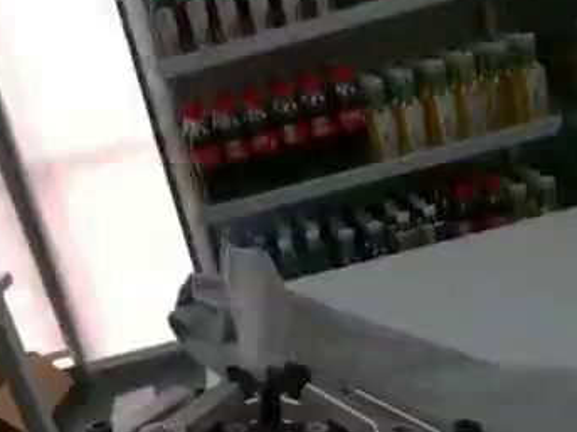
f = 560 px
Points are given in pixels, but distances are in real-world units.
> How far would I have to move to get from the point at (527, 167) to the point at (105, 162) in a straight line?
Roughly 4 ft.
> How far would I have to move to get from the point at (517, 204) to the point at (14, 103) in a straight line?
Roughly 5 ft.
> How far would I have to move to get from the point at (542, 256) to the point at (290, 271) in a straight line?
Roughly 3 ft.
